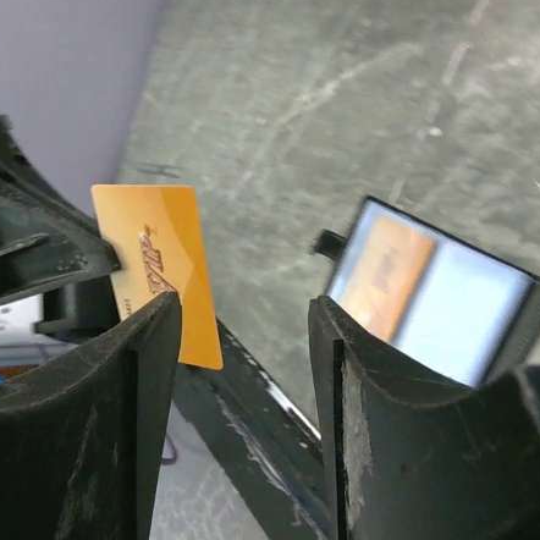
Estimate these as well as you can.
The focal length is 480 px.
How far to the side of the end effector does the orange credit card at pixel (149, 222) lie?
4.4 cm left
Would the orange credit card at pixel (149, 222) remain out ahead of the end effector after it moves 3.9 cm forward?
yep
